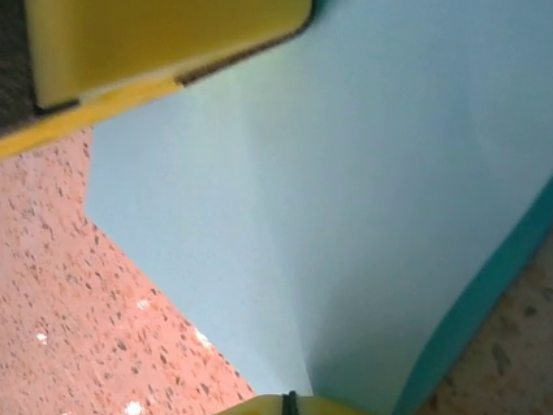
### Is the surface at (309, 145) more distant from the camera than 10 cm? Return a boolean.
False

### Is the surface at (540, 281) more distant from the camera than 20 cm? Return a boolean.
False

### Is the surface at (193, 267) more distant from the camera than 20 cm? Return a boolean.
False

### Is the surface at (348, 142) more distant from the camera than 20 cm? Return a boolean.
False

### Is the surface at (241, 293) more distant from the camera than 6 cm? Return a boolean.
True

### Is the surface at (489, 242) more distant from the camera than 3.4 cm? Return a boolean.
True

